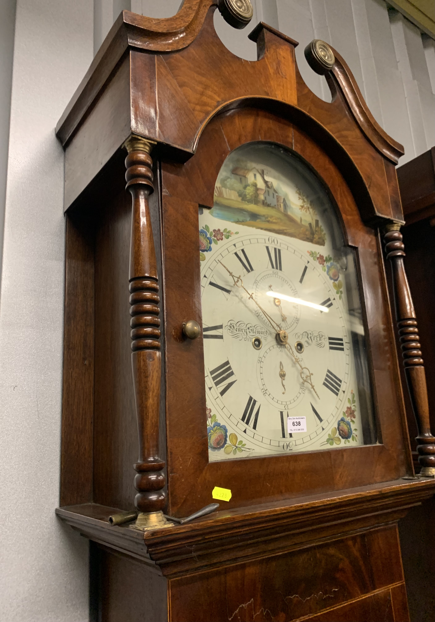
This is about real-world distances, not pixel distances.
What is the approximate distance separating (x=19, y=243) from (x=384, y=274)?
76 cm

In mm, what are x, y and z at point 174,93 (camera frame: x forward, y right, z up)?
(821, -69, 348)

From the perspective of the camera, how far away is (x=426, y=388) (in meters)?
1.15

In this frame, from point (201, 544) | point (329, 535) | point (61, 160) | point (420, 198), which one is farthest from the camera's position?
point (420, 198)

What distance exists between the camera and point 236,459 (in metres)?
0.80

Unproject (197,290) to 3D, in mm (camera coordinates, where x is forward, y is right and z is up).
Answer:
(816, -31, 32)

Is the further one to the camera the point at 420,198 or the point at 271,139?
the point at 420,198

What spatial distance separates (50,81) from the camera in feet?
3.67

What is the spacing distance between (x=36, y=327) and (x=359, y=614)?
2.52 feet

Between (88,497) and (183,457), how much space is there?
0.32 meters

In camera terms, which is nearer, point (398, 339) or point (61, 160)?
point (61, 160)

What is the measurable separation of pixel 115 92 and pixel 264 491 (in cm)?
68

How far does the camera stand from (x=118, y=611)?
838 millimetres

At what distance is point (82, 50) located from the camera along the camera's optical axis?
1182 millimetres

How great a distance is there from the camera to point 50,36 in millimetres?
1142

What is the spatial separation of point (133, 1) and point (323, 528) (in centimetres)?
129

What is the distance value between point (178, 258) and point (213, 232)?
0.13 meters

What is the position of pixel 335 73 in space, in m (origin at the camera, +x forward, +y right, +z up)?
(1.12, 0.26, 0.52)

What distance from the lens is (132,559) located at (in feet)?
2.52

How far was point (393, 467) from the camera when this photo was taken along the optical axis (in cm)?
99

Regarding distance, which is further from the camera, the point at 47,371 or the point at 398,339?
the point at 398,339

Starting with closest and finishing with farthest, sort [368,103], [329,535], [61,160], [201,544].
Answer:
[201,544] < [329,535] < [61,160] < [368,103]

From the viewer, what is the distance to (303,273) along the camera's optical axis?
1039mm
